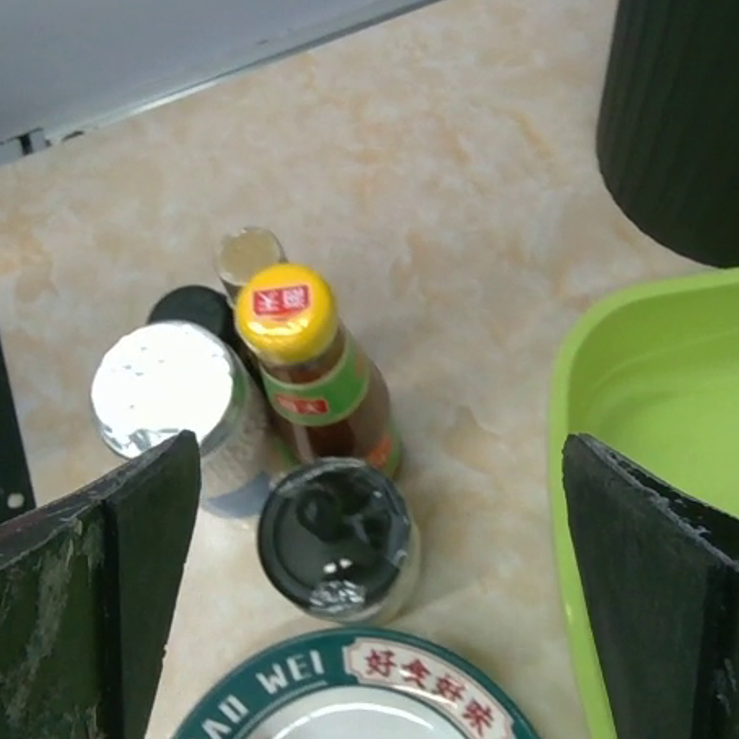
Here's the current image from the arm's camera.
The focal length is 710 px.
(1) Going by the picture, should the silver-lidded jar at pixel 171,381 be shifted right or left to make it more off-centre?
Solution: Left
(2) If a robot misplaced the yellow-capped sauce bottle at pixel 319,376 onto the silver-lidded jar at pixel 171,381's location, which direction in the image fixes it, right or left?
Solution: Right
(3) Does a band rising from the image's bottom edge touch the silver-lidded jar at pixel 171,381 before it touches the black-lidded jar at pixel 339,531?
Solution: No
